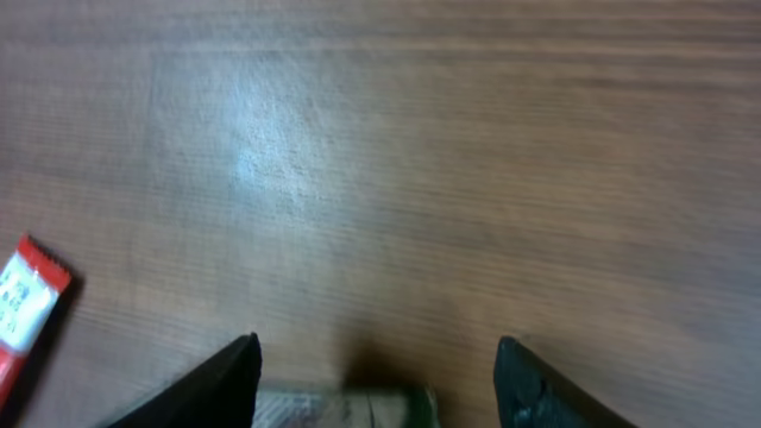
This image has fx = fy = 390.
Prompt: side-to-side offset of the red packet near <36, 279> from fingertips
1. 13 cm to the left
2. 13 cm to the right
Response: 1.

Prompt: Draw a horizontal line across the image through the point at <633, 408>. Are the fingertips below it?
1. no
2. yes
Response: 1.

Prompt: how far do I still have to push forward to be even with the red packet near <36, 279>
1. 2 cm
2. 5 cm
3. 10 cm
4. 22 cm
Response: 2.

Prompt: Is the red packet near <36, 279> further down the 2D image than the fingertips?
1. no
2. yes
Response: 1.

